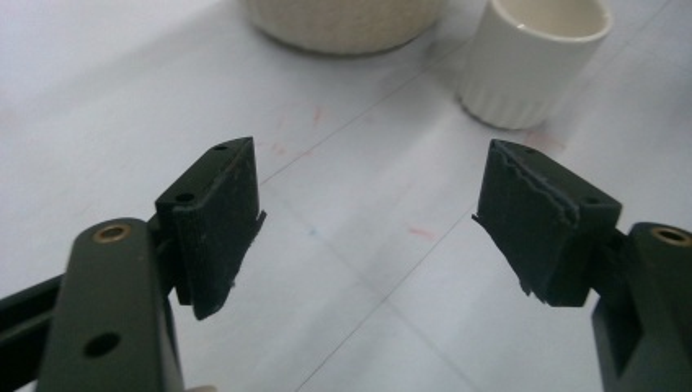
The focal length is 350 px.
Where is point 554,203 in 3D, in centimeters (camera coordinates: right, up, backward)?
(4.8, -0.2, -8.1)

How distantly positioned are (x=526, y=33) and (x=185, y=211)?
18.0 centimetres

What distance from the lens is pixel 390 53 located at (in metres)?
0.266

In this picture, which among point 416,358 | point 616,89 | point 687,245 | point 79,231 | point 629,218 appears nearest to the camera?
point 687,245

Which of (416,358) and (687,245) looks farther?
(416,358)

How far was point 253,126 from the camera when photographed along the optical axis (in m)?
0.221

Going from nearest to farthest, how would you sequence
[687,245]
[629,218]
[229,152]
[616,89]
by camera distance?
[687,245], [229,152], [629,218], [616,89]

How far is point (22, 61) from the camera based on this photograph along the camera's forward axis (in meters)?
0.243

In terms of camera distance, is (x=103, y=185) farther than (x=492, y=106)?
No

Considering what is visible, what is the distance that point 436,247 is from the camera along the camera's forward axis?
181 millimetres

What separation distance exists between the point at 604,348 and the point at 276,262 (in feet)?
0.436

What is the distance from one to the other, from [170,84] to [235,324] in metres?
0.171

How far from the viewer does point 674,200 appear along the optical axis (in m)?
0.205

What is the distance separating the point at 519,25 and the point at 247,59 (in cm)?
17.8

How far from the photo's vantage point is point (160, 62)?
24.9 cm

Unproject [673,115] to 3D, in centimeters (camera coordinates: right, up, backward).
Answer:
(22.9, 5.6, -24.4)

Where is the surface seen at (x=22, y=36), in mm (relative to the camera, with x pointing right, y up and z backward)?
(-236, 116, -257)

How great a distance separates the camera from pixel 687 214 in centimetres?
20.0

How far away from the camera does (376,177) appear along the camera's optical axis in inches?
8.06

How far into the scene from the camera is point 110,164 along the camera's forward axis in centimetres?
19.9

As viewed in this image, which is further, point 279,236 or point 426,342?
point 279,236

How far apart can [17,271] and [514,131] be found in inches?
11.06

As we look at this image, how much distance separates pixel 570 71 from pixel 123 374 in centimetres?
22.2
